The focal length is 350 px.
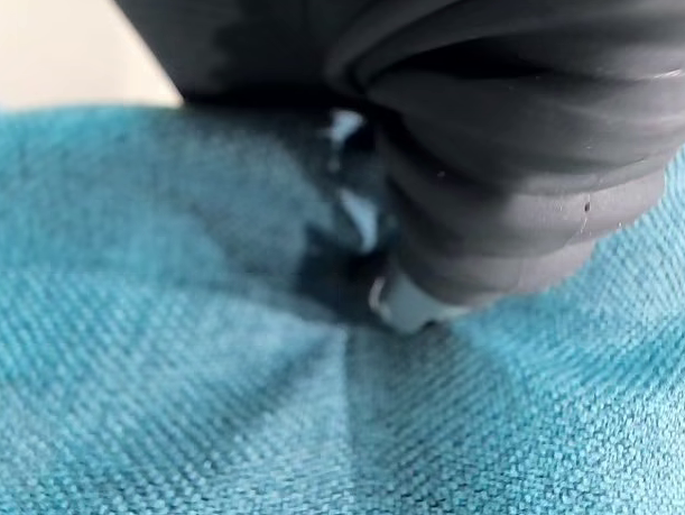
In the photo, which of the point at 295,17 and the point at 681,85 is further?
the point at 295,17

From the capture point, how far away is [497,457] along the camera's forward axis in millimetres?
77

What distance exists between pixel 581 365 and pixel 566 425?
0.016m

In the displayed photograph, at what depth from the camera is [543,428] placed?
79 millimetres

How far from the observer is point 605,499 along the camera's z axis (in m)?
0.072

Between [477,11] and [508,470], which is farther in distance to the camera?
[508,470]

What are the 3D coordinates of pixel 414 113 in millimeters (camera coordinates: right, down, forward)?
(12, -25, 62)

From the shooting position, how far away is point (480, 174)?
2.34 inches

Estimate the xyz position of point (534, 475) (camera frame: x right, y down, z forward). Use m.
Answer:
(0.042, 0.048, 0.075)

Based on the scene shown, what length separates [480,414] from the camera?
0.082m

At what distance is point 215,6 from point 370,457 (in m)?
0.101

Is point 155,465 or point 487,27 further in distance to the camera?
point 155,465

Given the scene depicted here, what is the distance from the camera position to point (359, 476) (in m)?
0.078

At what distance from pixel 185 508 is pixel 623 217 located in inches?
3.87

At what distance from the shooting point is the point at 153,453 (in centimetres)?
7.2

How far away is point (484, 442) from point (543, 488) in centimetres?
1.4

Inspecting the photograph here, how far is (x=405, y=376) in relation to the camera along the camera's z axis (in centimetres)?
8.9

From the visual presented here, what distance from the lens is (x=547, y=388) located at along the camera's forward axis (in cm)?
8.3

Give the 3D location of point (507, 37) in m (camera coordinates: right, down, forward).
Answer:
(0.022, -0.030, 0.049)

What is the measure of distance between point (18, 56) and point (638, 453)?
0.281 m
